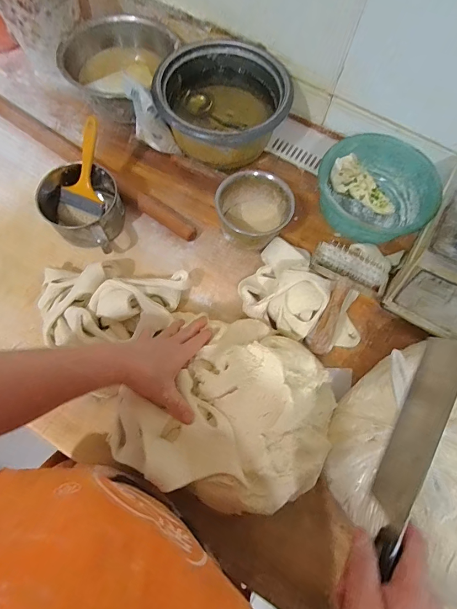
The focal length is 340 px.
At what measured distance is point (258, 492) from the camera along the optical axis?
41.3 cm

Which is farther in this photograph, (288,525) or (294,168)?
(294,168)

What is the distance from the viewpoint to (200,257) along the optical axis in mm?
623

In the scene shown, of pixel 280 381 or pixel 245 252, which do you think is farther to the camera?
pixel 245 252

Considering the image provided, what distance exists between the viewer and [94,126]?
0.566 m

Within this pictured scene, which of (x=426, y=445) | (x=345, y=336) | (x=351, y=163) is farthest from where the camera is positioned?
(x=351, y=163)

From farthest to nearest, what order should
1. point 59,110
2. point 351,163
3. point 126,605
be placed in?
point 59,110, point 351,163, point 126,605

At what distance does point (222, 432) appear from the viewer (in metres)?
0.419

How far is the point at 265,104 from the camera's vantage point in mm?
679

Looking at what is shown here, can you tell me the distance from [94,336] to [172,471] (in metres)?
0.241

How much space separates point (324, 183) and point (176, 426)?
478mm

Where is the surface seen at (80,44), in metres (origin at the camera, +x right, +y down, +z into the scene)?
(-0.307, -0.539, 0.696)

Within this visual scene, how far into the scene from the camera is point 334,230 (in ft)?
2.154

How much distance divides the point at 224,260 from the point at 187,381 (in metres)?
0.258

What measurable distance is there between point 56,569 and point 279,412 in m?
0.275

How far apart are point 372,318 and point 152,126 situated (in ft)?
1.755

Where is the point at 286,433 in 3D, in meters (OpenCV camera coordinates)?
(0.074, 0.167, 0.432)

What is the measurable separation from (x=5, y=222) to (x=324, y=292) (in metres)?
0.603

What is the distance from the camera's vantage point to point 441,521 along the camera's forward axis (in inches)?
16.43

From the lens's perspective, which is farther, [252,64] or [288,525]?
[252,64]

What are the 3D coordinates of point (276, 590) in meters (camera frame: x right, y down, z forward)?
(0.067, 0.395, 0.463)

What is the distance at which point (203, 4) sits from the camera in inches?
26.61

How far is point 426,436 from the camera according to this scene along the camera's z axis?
0.309 metres
